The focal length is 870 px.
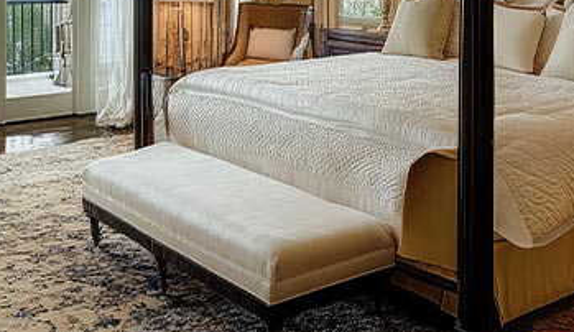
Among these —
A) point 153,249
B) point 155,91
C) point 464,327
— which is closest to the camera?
point 464,327

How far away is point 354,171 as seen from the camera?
3.41 metres

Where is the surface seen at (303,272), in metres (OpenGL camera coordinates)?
(0.05, -0.35, -2.88)

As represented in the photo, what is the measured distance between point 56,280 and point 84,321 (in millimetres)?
473

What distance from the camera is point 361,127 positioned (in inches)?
138

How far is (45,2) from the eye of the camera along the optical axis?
7.09 m

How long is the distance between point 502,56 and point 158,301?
8.21ft

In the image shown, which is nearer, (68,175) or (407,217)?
(407,217)

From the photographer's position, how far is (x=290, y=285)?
2.86 meters

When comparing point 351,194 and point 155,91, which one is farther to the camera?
point 155,91

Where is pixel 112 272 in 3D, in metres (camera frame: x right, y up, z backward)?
(-0.76, -0.46, -3.75)

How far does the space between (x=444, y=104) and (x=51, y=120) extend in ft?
14.5

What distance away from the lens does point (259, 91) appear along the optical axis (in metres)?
4.10

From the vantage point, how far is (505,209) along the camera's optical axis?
3.09 m

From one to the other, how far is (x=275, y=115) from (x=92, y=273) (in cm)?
107

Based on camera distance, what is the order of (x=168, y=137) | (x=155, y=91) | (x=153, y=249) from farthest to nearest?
(x=155, y=91)
(x=168, y=137)
(x=153, y=249)

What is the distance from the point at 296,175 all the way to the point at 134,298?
85 centimetres

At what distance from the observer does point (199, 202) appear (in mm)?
3253

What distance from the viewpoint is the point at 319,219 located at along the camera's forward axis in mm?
3067

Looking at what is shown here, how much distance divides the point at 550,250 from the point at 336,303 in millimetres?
818

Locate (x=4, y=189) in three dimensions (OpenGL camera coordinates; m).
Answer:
(-1.68, -0.14, -5.04)

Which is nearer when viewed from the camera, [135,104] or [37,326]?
[37,326]

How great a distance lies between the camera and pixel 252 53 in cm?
698
